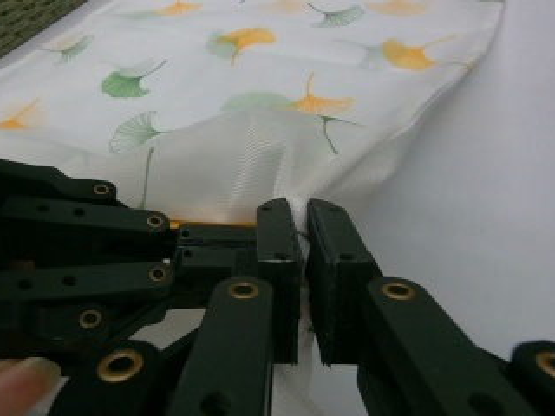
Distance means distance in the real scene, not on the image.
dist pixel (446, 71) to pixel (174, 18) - 27 cm
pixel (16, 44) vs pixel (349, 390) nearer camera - pixel (349, 390)
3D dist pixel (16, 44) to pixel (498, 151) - 45 cm
